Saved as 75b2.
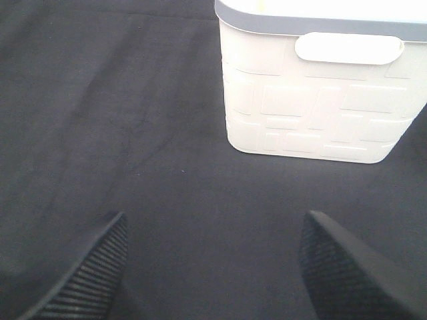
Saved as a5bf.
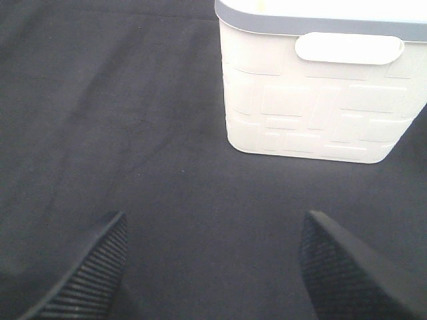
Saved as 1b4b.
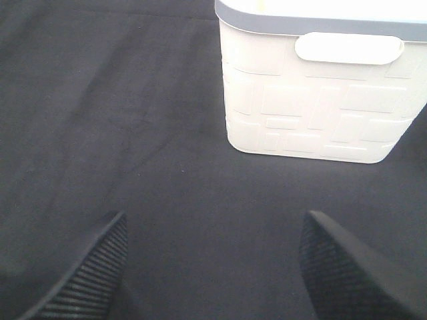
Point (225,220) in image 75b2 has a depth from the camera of 15.4 in.
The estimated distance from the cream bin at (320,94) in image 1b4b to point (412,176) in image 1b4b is 7.5 in.
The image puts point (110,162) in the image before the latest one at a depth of 17.6 in.
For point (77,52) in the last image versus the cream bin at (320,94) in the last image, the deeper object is point (77,52) in the last image.
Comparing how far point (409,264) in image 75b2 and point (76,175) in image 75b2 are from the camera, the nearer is point (409,264) in image 75b2.
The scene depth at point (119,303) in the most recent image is 13.2 in.
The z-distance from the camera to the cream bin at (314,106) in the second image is 14.1 in.
